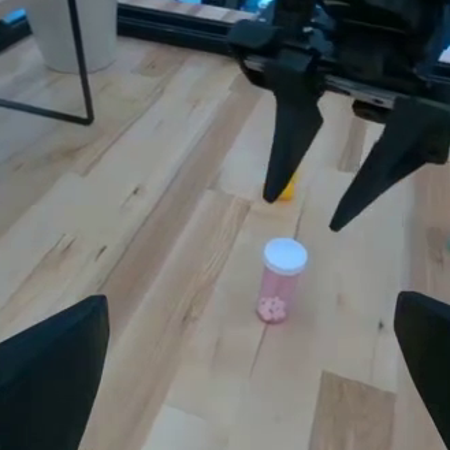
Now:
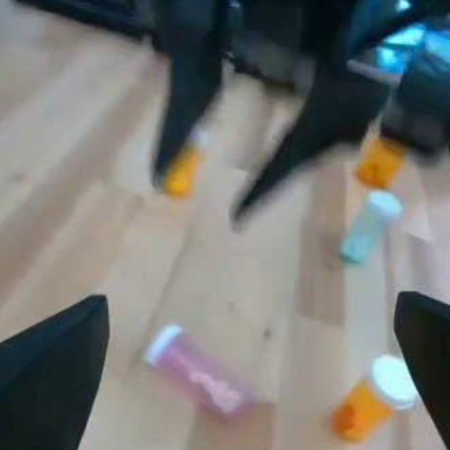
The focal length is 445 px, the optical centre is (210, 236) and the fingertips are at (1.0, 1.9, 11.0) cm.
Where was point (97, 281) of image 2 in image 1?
[215, 280]
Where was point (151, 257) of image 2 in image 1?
[262, 257]
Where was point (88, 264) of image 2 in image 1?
[206, 266]
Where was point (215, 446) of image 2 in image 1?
[338, 431]
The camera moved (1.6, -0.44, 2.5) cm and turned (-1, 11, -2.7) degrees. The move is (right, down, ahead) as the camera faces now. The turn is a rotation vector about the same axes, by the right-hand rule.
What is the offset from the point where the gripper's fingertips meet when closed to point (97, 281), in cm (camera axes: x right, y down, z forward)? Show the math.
Same point in image 1: (215, 280)
Lens distortion: small
With the camera's turn undone = (215, 280) rotated by (1, -11, 2.7) degrees = (127, 271)
Disparity in x = 127 - 97 = 30 px
Pixels from centre = 127 - 210 = -83 px
Depth = (focal length · move right - pixels from centre · move ahead) / disparity = (445 · 1.6 - (-83) · 2.5) / 30 = (712 - (-207.5)) / 30 = 919.5 / 30 = 30.6 cm
Right of the camera = (x - centre x) · depth / focal length = (97 - 210) · 30.6 / 445 = -7.8 cm
Down from the camera = (y - centre y) · depth / focal length = (281 - 236) · 30.6 / 445 = 3.1 cm
Offset = (right, down, depth) - fingertips = (-7.8, 3.1, 30.6) - (1.0, 1.9, 11.0) = (-8.8, 1.2, 19.6) cm
Would the fingertips close on that exact spot? no
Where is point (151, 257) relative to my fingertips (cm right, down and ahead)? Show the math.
Same point in image 1: (262, 257)
Lens distortion: small
With the camera's turn undone = (262, 257) rotated by (1, -11, 2.7) degrees = (175, 250)
Disparity in x = 175 - 151 = 24 px
Pixels from centre = 175 - 210 = -35 px
Depth = (focal length · move right - pixels from centre · move ahead) / disparity = (445 · 1.6 - (-35) · 2.5) / 24 = (712 - (-87.5)) / 24 = 799.5 / 24 = 33.3 cm
Right of the camera = (x - centre x) · depth / focal length = (151 - 210) · 33.3 / 445 = -4.4 cm
Down from the camera = (y - centre y) · depth / focal length = (257 - 236) · 33.3 / 445 = 1.6 cm
Offset = (right, down, depth) - fingertips = (-4.4, 1.6, 33.3) - (1.0, 1.9, 11.0) = (-5.4, -0.3, 22.3) cm
Would the fingertips close on that exact spot? no
